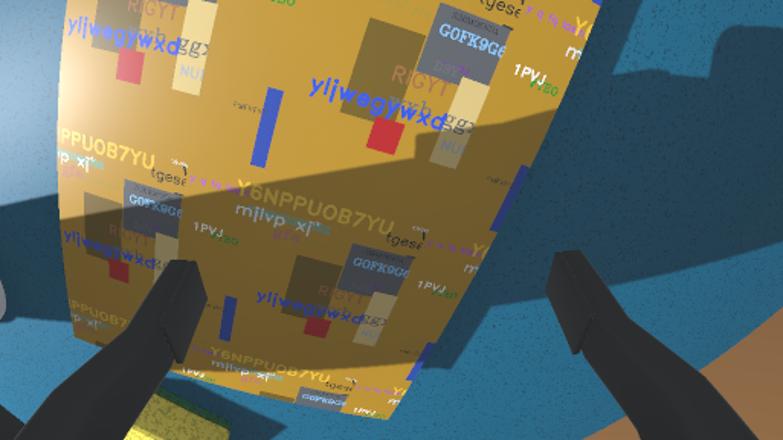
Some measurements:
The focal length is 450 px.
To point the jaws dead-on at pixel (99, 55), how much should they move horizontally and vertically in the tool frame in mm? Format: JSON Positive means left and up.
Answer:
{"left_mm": 90, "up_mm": 44}
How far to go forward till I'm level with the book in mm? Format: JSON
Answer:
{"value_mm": 55}
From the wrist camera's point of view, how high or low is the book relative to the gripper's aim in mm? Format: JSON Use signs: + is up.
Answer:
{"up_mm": 30}
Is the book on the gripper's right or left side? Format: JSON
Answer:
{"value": "left"}
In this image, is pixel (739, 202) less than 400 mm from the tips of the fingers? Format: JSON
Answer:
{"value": true}
